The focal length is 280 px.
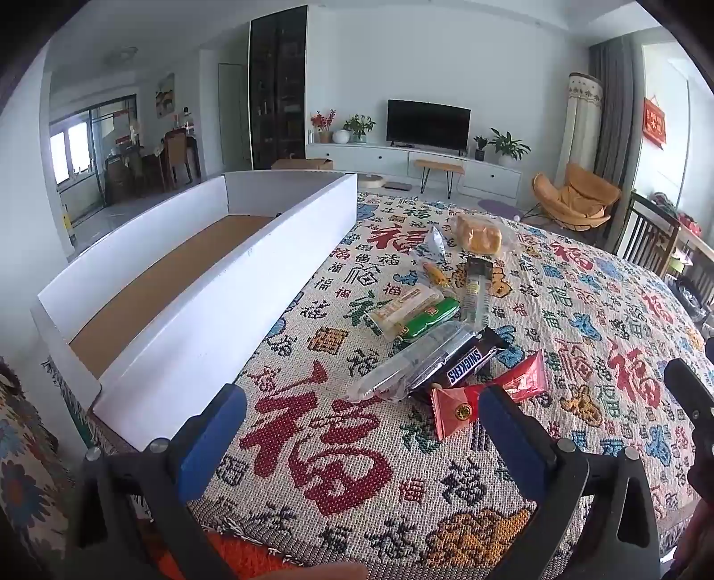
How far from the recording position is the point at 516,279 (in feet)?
1.243

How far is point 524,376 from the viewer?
0.684ft

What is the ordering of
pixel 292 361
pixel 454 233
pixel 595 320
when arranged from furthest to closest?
pixel 454 233 → pixel 595 320 → pixel 292 361

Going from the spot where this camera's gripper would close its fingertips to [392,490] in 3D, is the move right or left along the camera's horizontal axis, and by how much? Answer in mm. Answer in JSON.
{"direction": "right", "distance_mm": 22}

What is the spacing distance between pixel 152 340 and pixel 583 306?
0.510m

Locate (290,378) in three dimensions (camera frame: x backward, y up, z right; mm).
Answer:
(-236, -64, -63)

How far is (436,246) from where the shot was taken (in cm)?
39.9

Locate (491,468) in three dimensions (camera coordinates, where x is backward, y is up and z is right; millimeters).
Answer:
(-169, -125, 102)

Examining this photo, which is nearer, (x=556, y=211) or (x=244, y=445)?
(x=244, y=445)

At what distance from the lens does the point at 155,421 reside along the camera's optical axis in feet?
0.441

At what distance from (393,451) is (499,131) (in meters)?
3.050

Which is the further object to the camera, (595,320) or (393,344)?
(595,320)

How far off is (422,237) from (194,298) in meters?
0.401

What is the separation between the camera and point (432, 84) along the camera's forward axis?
80.90 inches

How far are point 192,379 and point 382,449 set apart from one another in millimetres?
151

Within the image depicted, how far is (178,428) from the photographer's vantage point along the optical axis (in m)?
0.157

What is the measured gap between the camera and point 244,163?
11.085 ft

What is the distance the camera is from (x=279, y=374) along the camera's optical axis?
23.8 centimetres

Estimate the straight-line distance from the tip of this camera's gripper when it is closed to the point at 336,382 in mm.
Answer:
111

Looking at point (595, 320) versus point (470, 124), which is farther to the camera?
point (470, 124)

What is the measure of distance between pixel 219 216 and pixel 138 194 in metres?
4.242

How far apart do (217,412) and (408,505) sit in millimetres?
148

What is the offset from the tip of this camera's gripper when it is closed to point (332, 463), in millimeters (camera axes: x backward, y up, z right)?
(-46, -79, -21)

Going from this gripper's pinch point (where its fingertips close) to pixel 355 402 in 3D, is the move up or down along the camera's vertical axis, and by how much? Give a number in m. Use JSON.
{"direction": "down", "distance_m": 0.044}

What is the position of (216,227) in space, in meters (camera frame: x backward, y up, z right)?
(-0.492, 0.164, -0.296)

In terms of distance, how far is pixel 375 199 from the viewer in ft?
2.087

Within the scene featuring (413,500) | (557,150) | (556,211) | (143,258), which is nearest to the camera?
(413,500)
